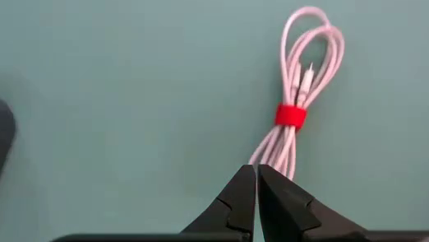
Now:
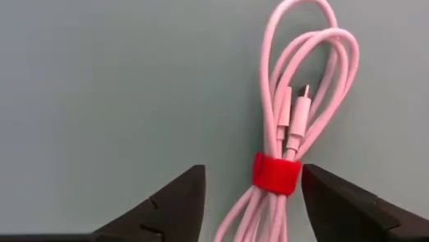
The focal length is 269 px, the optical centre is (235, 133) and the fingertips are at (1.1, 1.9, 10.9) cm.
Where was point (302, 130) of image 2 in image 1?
[307, 90]
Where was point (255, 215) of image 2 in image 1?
[277, 141]
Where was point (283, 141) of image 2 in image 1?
[295, 96]
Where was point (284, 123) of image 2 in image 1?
[295, 86]
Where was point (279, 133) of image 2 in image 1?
[292, 92]
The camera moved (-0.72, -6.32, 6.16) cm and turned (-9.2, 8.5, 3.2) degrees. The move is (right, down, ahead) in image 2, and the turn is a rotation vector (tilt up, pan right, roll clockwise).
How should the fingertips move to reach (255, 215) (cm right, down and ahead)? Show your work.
Same point in image 1: (277, 141)
Lens distortion: small
With the camera's turn undone = (277, 141) rotated by (9.2, -8.5, -3.2) degrees = (236, 96)
Shift in y = 96 - 215 = -119 px
Pixels from centre = 96 - 133 = -37 px
Depth = (focal length · move down - pixels from centre · move ahead) / shift = (269 · (-6.32) - (-37) · 6.16) / (-119) = (-1700.08 - (-227.92)) / (-119) = -1472.16 / (-119) = 12.4 cm
Right of the camera = (x - centre x) · depth / focal length = (255 - 235) · 12.4 / 269 = 0.9 cm
Down from the camera = (y - centre y) · depth / focal length = (215 - 133) · 12.4 / 269 = 3.8 cm
From the fingertips = (right, down, depth) - fingertips = (0.9, 3.8, 12.4) - (1.1, 1.9, 10.9) = (-0.2, 1.9, 1.5) cm
If I closed now, would that point be between the fingertips? no
